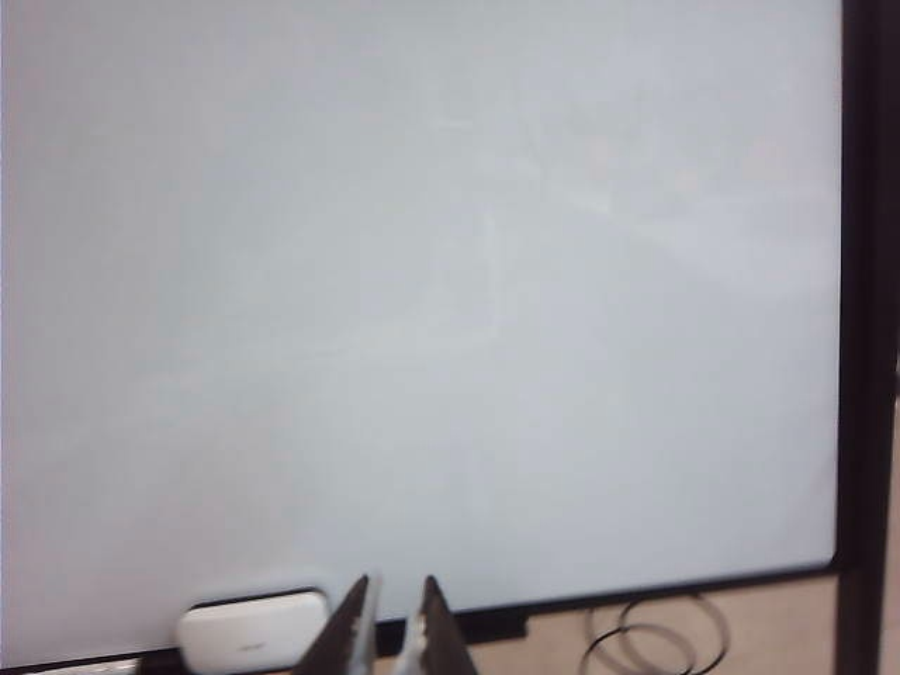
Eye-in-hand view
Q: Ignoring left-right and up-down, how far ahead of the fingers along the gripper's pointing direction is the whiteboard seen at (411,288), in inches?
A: 14.8 in
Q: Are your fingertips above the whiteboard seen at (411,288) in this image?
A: no
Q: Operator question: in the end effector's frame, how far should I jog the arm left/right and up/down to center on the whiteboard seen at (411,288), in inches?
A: 1.4 in left, 5.7 in down
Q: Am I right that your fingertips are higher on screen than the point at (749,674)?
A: yes
